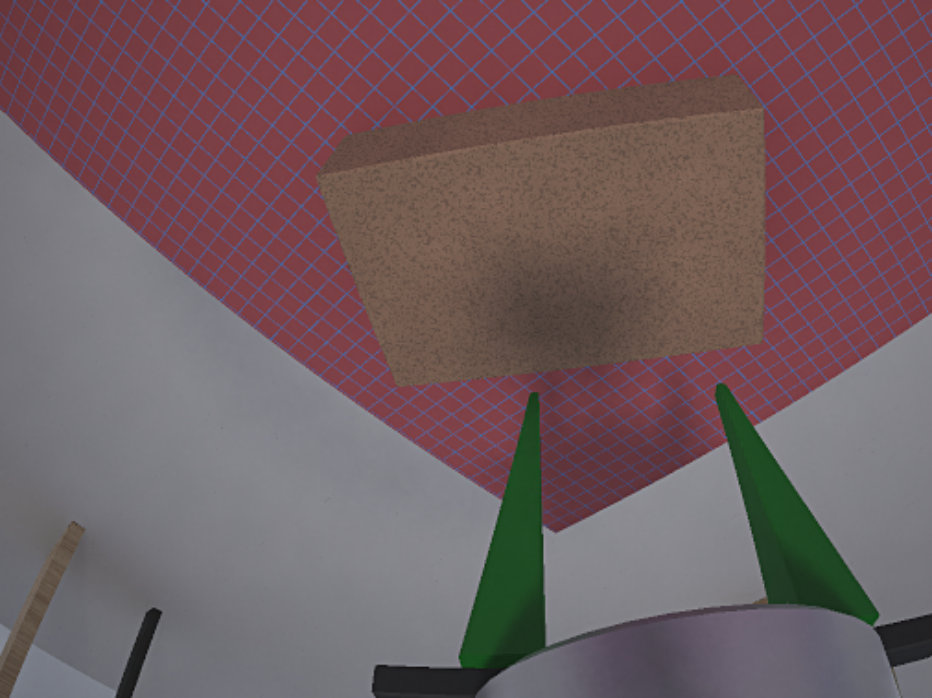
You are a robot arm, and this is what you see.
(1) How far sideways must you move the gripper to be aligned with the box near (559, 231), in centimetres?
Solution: Left by 1.6 centimetres
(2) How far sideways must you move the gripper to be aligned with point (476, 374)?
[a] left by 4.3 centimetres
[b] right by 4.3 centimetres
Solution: a
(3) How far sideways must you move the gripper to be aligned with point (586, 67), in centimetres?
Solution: Left by 0.6 centimetres
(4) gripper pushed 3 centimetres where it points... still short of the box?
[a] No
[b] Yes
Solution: b
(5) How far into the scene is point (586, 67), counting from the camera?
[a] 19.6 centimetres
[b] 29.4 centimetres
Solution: a
